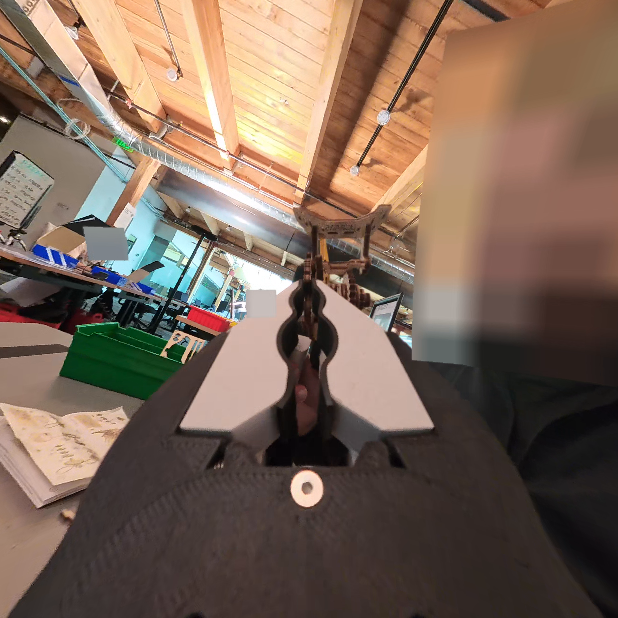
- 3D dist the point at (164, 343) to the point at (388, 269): 4.1 meters.
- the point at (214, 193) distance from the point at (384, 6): 3.4 meters.
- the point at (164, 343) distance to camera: 0.7 meters.
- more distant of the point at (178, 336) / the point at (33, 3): The point at (33, 3).
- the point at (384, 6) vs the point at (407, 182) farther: The point at (407, 182).
